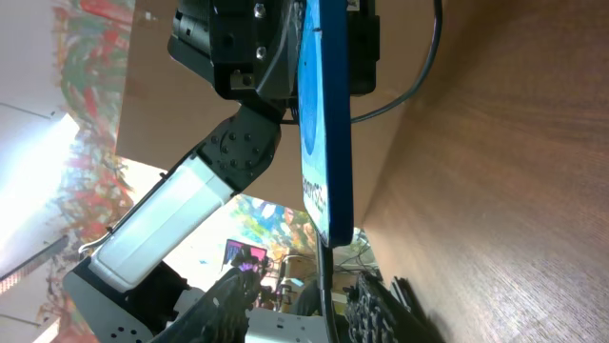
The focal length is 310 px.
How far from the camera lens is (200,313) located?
0.066 m

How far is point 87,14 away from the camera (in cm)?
214.8

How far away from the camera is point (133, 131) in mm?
871

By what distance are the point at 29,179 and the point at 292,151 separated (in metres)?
2.358

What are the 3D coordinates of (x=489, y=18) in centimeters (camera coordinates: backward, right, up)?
(-54.2, 33.2, 26.9)

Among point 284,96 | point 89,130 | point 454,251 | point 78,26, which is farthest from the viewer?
point 89,130

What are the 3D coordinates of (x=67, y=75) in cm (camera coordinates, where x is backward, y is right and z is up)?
(-226.4, -173.8, 70.1)

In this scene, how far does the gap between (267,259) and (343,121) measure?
2480mm

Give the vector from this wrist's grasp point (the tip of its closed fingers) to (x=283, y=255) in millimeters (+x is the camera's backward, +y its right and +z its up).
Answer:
(-2397, -152, -651)

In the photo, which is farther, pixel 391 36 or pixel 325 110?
pixel 391 36

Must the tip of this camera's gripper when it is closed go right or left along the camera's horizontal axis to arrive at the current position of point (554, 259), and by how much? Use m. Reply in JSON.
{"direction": "right", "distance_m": 0.251}

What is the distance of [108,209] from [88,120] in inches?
29.02

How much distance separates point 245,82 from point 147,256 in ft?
0.777

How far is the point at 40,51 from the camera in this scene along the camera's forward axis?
7.325 feet

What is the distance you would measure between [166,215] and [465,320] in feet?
1.277

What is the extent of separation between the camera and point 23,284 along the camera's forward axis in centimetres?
255.0

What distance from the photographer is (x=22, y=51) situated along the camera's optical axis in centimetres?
223.5

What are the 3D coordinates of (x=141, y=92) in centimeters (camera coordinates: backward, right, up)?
(-83.8, -43.8, 21.2)

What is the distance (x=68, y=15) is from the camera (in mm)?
2162

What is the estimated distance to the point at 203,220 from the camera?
320mm

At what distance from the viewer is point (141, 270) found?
0.333 metres

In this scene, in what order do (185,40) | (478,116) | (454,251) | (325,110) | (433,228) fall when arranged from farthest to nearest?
1. (433,228)
2. (478,116)
3. (454,251)
4. (185,40)
5. (325,110)

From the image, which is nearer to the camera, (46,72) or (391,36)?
(391,36)

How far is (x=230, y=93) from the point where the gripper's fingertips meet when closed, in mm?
141

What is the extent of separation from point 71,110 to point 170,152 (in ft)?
6.683

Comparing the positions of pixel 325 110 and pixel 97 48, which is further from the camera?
pixel 97 48

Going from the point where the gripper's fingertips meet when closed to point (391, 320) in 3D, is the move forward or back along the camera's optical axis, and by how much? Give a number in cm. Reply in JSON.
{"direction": "back", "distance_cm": 3.2}
